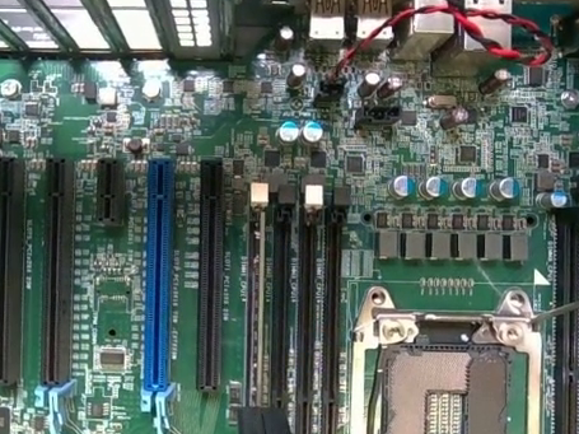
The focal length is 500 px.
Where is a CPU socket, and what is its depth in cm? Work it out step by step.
Location: (447, 402)
Edge pixels: (351, 397), (539, 400)
Apparent size = sqrt((539 - 351)^2 + (400 - 397)^2) = 188 px
Real size ≈ 7.6 cm
Depth = focal length * real size / apparent size = 500 * 7.6 / 188 = 20.2 cm
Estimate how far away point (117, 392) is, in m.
0.204
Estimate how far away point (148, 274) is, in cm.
19.8
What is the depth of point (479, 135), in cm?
20.3
